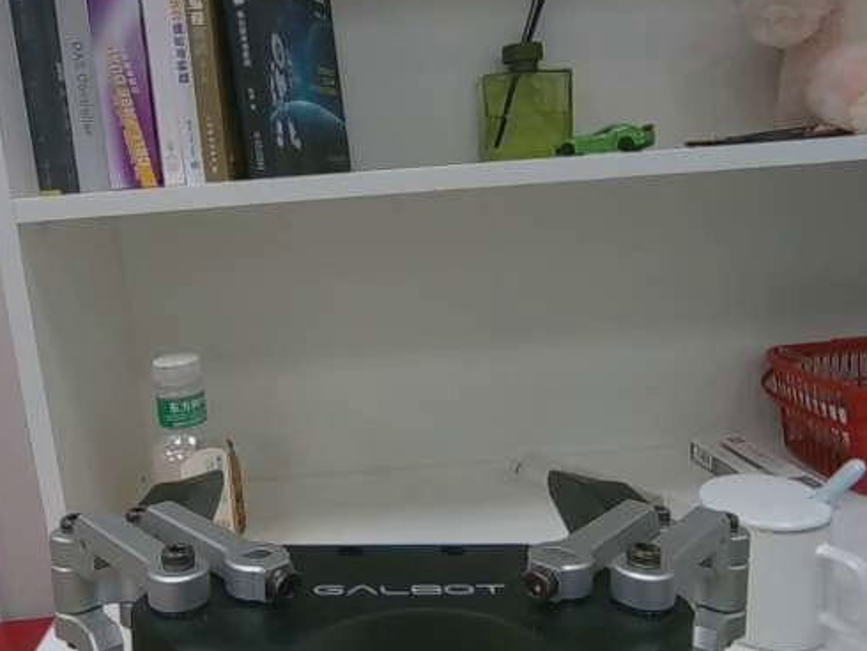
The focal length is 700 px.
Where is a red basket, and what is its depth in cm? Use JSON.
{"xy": [837, 420], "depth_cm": 67.4}
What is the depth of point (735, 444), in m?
0.761
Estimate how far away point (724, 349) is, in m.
0.801
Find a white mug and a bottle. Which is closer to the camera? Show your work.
White mug: pixel (795, 614), depth ≈ 46.5 cm
Bottle: pixel (528, 101), depth ≈ 70.2 cm
Compare the depths: 46.5 < 70.2
Closer: white mug
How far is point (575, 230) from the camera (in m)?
0.768
